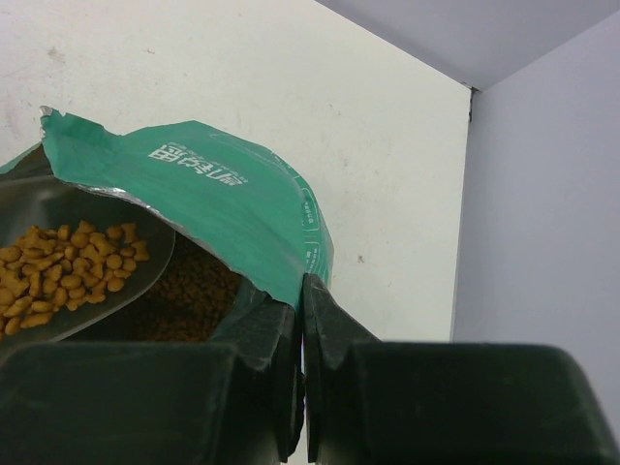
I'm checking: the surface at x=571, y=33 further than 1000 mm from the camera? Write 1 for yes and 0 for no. 0
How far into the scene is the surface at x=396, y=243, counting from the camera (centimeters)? It's roughly 58.4 cm from the lens.
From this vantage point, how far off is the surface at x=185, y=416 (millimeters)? Depth: 29 mm.
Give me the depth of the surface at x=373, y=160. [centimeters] About 59.4 cm from the camera.
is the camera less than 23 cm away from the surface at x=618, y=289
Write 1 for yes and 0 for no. 0
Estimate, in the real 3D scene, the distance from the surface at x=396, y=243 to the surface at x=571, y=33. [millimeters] They're about 429 mm apart.
